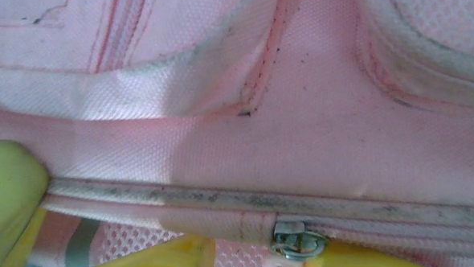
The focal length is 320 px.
gripper aim correction toward the metal zip slider seen at column 299, row 242 = right by 0.8 cm and up by 1.8 cm
